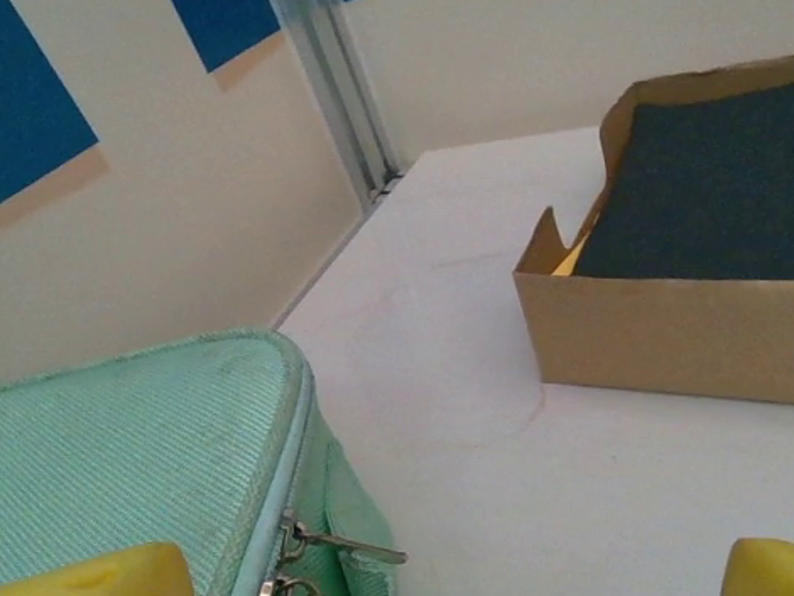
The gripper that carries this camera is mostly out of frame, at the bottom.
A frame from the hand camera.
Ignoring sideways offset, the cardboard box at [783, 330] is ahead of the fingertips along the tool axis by 0.132 m.
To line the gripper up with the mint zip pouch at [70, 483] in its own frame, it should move 0.106 m to the left and 0.047 m down.
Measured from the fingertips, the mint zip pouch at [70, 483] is 0.140 m away.
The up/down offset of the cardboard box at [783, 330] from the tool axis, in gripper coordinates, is 0.025 m down.
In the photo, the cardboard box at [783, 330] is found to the right of the gripper.
